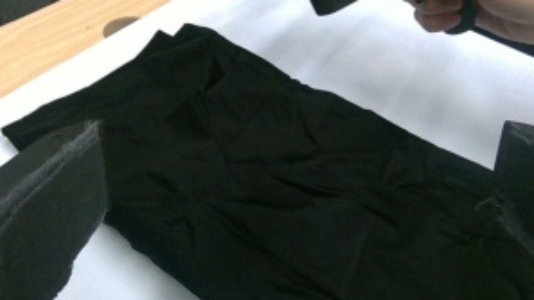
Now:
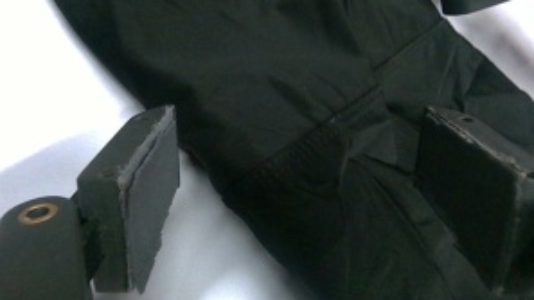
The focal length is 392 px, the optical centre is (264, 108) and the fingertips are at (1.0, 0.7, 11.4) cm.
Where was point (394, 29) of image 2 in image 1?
[246, 107]
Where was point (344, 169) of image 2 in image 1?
[191, 212]
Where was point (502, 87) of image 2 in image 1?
[348, 113]
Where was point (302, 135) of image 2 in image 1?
[163, 199]
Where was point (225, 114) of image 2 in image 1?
[121, 201]
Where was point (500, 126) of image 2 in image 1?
[348, 145]
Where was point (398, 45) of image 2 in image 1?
[249, 117]
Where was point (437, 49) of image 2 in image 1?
[283, 107]
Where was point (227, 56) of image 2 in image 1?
[129, 165]
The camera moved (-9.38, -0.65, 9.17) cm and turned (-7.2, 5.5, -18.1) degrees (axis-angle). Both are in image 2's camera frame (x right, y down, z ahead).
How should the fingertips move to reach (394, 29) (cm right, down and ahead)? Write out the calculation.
In image 1: (246, 107)
Lens distortion: small
Corrected for the turn = (246, 107) rotated by (7.2, -5.5, 18.1) degrees = (217, 46)
Shift in x = 217 − 394 = -177 px
Pixels from centre = 217 − 264 = -47 px
Depth = (focal length × move right − pixels from centre × move ahead) ÷ shift = (392 × (-9.38) − (-47) × 9.17) ÷ (-177) = (-3676.96 − (-430.99)) ÷ (-177) = -3245.97 ÷ (-177) = 18.3 cm
Right of the camera = (x − centre x) × depth ÷ focal length = (394 − 264) × 18.3 ÷ 392 = 6.1 cm
Down from the camera = (y − centre y) × depth ÷ focal length = (29 − 108) × 18.3 ÷ 392 = -3.7 cm
From the fingertips = (right, down, depth) − fingertips = (6.1, -3.7, 18.3) − (1.0, 0.7, 11.4) = (5.1, -4.4, 6.9) cm
Between the fingers? no
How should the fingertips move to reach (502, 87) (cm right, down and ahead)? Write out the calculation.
In image 1: (348, 113)
Lens distortion: small
Corrected for the turn = (348, 113) rotated by (7.2, -5.5, 18.1) degrees = (312, 84)
Shift in x = 312 − 502 = -190 px
Pixels from centre = 312 − 264 = 48 px
Depth = (focal length × move right − pixels from centre × move ahead) ÷ shift = (392 × (-9.38) − 48 × 9.17) ÷ (-190) = (-3676.96 − 440.16) ÷ (-190) = -4117.12 ÷ (-190) = 21.7 cm
Right of the camera = (x − centre x) × depth ÷ focal length = (502 − 264) × 21.7 ÷ 392 = 13.2 cm
Down from the camera = (y − centre y) × depth ÷ focal length = (87 − 108) × 21.7 ÷ 392 = -1.2 cm
From the fingertips = (right, down, depth) − fingertips = (13.2, -1.2, 21.7) − (1.0, 0.7, 11.4) = (12.2, -1.9, 10.3) cm
Between the fingers? no
